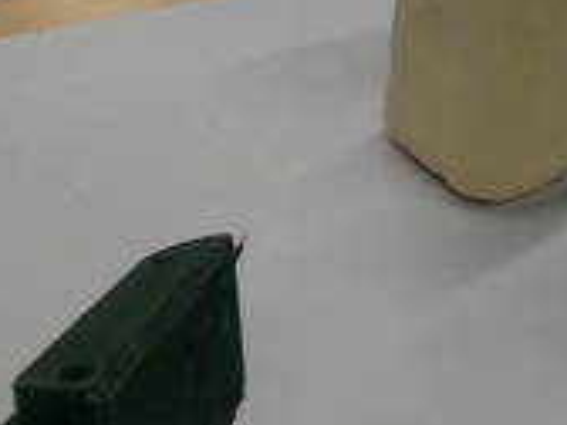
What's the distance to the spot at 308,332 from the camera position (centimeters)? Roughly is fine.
25
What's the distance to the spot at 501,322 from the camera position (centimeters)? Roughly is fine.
25
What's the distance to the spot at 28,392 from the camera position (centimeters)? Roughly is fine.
7
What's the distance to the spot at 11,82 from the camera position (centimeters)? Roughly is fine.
36
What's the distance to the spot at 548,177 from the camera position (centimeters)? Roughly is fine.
30
